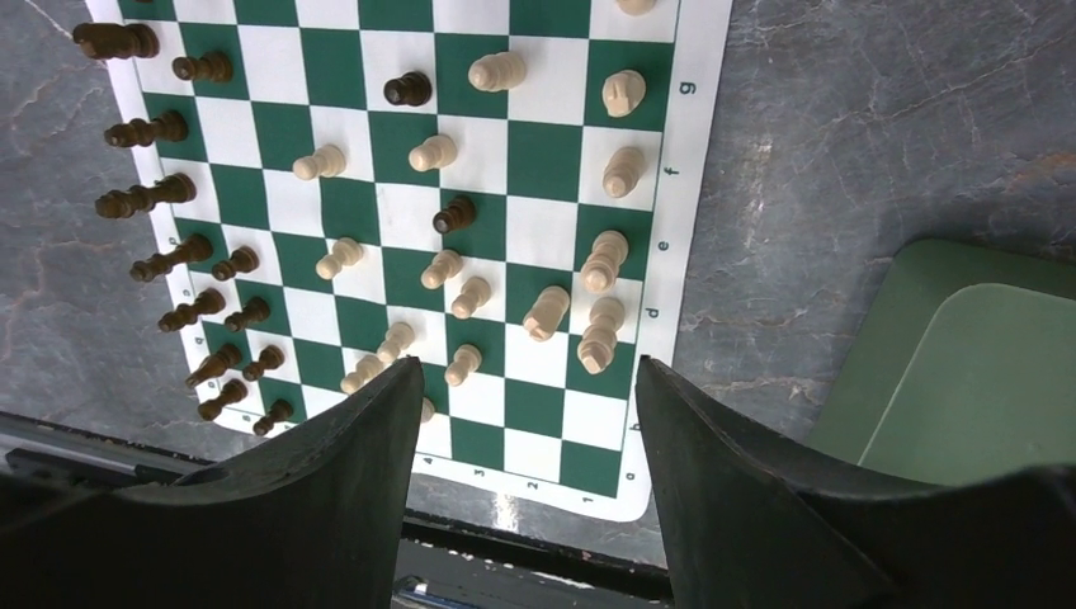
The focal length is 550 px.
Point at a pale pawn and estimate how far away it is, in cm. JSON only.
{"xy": [345, 254], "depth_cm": 30.9}
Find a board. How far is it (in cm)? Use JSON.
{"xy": [528, 437], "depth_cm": 34.3}
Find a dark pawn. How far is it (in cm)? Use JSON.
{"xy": [409, 91], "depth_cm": 25.1}
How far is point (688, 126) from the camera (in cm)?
24.4
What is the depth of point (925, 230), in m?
0.24
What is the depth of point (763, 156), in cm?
24.2
